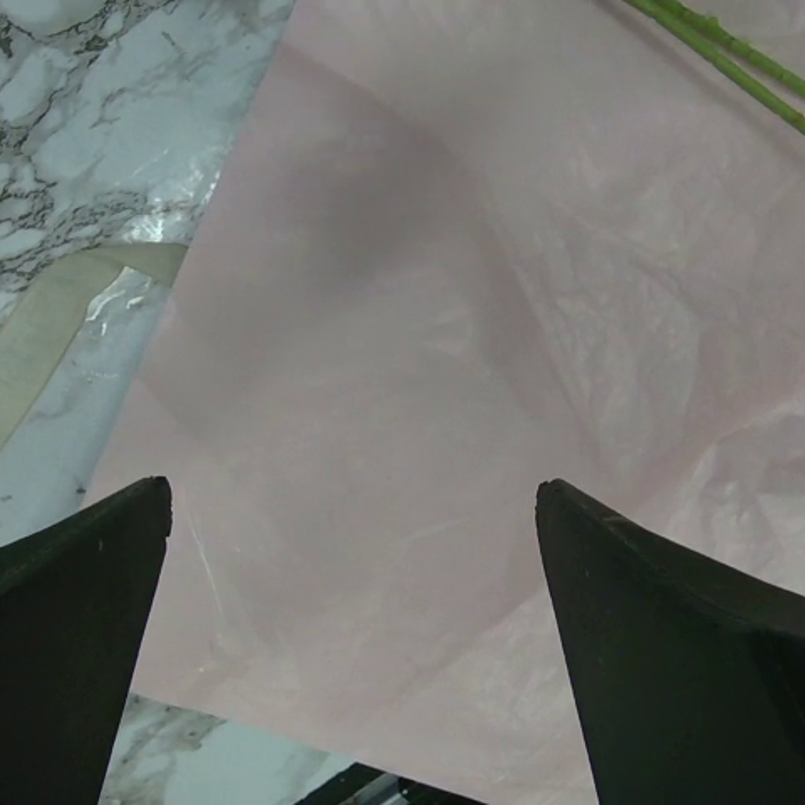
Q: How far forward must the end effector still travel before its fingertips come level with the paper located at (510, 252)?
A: 16 centimetres
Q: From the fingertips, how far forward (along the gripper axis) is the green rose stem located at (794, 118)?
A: 20 centimetres
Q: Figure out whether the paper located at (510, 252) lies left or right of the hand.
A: right
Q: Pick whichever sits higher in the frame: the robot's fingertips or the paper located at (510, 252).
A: the paper located at (510, 252)
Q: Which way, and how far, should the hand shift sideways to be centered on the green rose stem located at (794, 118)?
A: right: 19 centimetres
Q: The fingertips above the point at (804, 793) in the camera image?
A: yes
